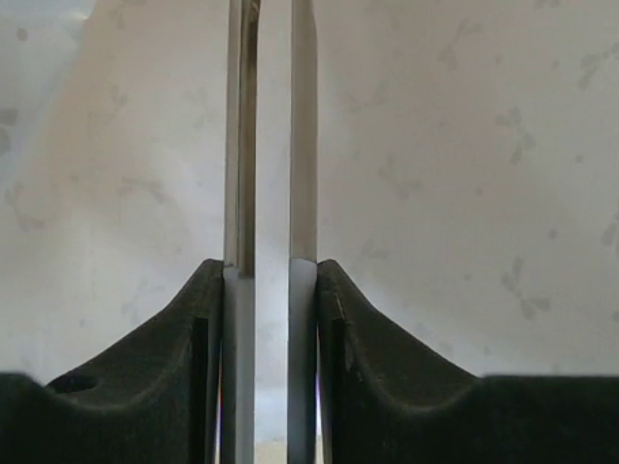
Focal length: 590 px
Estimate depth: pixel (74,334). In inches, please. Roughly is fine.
11
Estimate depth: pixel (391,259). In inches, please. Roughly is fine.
10
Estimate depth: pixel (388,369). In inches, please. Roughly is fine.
3
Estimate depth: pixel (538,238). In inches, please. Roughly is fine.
9
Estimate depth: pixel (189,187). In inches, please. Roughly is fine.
10
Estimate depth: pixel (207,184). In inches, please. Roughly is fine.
10
